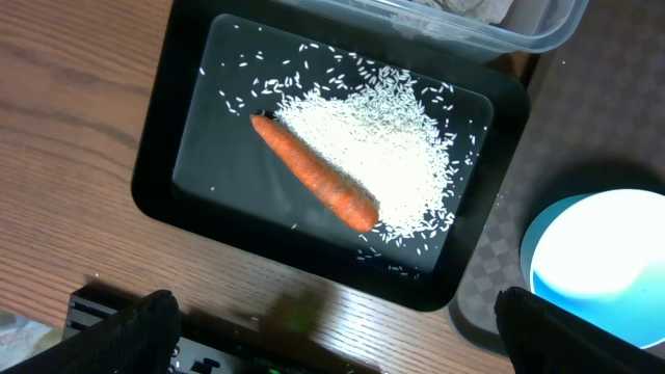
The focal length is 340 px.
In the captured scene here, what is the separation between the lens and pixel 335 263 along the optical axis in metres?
0.292

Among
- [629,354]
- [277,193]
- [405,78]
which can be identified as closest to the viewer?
[629,354]

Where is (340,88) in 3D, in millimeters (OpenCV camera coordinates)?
(4, -82, 280)

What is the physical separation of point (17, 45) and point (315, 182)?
0.984 ft

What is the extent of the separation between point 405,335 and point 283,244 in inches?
5.47

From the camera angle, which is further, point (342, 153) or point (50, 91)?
point (50, 91)

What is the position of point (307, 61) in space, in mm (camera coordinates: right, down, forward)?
(-23, -104, 279)

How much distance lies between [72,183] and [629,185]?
0.487 metres

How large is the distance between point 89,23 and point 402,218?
322 mm

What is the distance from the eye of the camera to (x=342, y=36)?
0.265 metres

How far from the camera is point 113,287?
32.7 cm

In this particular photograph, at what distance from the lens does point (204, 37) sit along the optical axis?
0.282 meters

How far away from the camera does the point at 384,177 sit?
0.284 meters

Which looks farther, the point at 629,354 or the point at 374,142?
the point at 374,142

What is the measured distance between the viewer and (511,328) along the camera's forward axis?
0.283 feet

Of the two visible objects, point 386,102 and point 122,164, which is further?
point 122,164

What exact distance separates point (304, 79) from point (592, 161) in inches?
9.55

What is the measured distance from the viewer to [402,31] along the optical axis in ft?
0.746

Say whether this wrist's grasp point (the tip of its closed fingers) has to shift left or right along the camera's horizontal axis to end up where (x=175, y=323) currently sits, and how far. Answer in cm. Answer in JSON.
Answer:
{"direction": "left", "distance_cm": 4.6}

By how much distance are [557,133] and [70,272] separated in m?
0.462

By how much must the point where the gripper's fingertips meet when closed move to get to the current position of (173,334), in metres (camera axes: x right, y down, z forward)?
(-0.046, 0.009, 0.001)

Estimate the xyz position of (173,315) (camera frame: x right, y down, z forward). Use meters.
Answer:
(-0.047, 0.037, 0.096)

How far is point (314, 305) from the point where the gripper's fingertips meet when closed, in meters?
0.228

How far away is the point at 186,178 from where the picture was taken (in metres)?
0.302

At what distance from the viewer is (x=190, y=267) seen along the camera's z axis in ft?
1.037

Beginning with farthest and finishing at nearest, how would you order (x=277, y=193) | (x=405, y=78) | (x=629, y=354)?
(x=277, y=193) → (x=405, y=78) → (x=629, y=354)

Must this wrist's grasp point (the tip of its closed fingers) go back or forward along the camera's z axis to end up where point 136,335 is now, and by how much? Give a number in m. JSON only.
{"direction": "back", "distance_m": 0.017}
